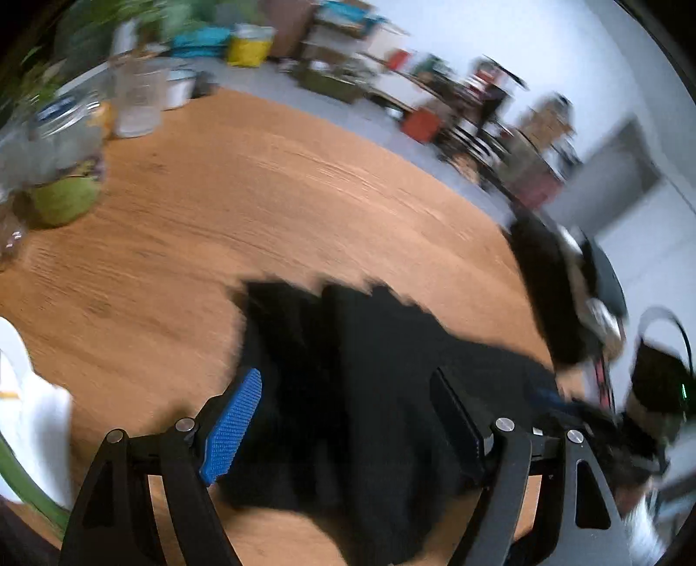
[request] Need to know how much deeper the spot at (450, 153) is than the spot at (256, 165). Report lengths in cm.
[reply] ~150.4 cm.
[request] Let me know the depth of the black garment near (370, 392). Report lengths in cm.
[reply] ~19.3 cm.
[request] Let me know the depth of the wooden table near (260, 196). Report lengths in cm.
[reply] ~28.7 cm.
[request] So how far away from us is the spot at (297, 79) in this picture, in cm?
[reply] ~154.7 cm.
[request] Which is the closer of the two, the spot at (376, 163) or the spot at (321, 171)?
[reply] The spot at (321, 171).
